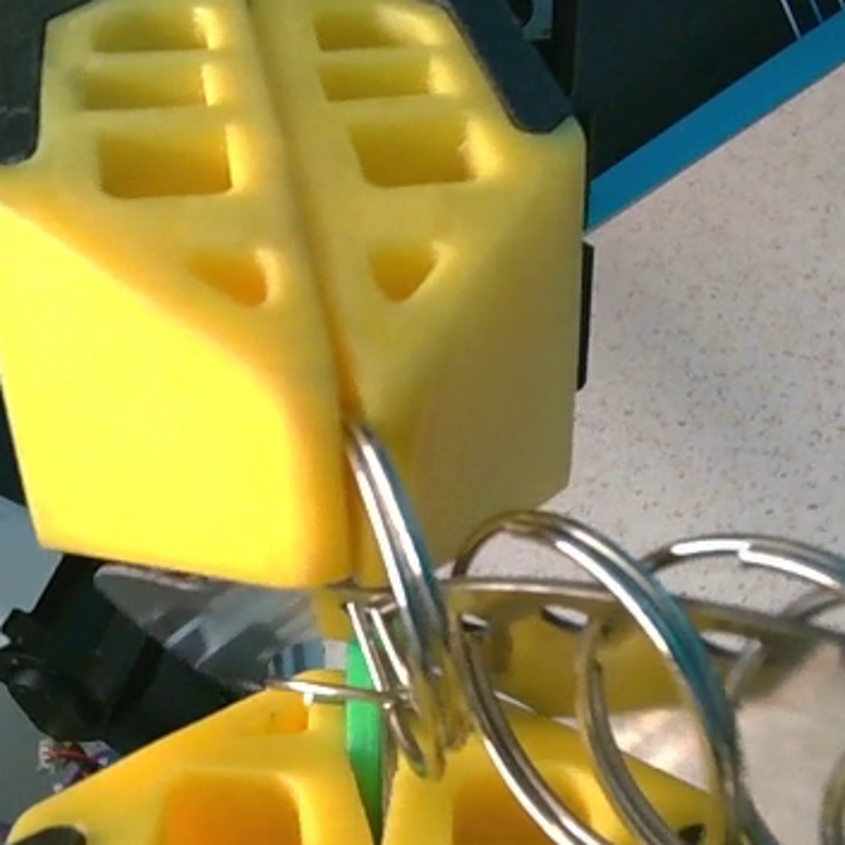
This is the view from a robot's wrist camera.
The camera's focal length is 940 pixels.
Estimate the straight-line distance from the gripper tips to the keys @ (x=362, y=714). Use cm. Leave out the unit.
1.8
